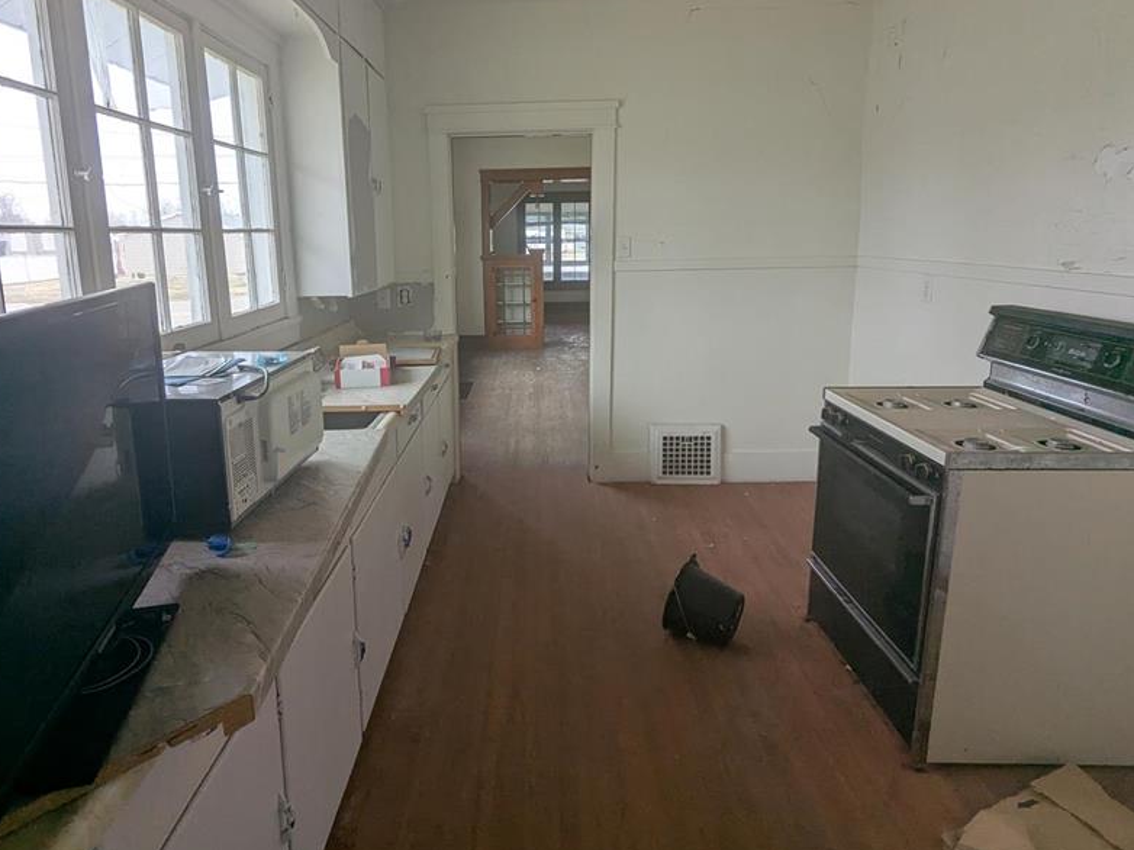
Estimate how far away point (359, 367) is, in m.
2.849
